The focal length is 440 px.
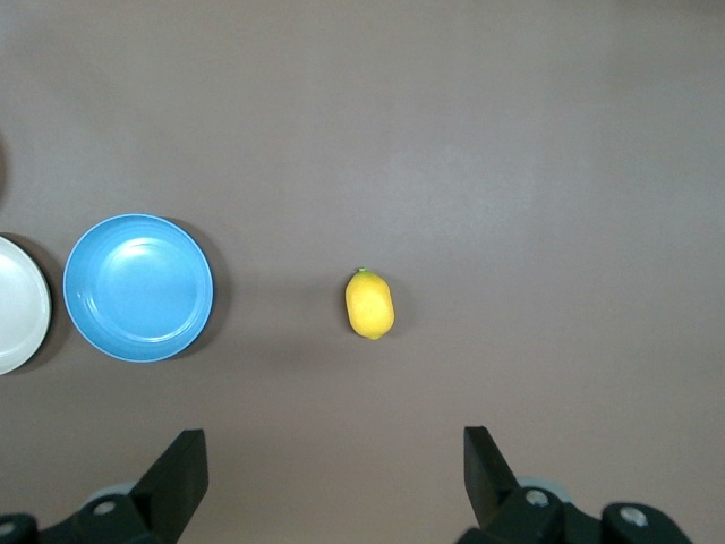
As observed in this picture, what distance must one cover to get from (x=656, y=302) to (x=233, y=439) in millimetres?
623

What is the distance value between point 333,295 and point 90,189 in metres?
0.360

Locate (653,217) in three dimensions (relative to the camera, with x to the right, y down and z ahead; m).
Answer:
(0.394, -0.078, 0.595)

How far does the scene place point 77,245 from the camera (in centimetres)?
56.8

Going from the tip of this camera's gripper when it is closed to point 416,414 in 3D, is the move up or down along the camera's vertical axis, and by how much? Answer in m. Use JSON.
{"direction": "down", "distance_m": 0.138}

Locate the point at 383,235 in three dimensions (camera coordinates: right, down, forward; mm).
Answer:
(25, -52, 597)

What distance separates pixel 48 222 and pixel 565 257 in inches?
27.98

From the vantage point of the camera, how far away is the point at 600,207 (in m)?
0.594

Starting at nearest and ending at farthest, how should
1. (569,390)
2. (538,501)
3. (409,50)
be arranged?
(538,501), (409,50), (569,390)

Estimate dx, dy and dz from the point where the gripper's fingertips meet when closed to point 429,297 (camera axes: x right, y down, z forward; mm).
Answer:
(100, -27, 440)

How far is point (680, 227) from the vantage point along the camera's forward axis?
0.596 meters

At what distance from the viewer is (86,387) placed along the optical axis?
0.613 metres

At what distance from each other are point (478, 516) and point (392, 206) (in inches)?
19.36

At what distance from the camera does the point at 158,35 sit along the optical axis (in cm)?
57.5

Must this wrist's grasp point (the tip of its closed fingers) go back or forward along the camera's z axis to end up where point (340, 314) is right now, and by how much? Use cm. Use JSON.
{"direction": "forward", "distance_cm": 44.1}

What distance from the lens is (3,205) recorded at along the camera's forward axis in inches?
23.30

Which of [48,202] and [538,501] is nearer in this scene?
[538,501]

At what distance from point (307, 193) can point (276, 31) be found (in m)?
0.216

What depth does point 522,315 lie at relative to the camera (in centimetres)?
60.6

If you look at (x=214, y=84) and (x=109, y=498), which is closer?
(x=109, y=498)

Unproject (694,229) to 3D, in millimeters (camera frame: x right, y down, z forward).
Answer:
(453, -61, 596)

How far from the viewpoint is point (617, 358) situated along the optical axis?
61.1 cm

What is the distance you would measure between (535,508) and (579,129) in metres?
0.599

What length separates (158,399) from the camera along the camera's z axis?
2.015 feet

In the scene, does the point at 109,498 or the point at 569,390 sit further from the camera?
the point at 569,390

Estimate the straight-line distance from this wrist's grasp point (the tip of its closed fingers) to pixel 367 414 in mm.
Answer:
474

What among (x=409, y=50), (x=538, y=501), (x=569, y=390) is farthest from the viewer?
(x=569, y=390)
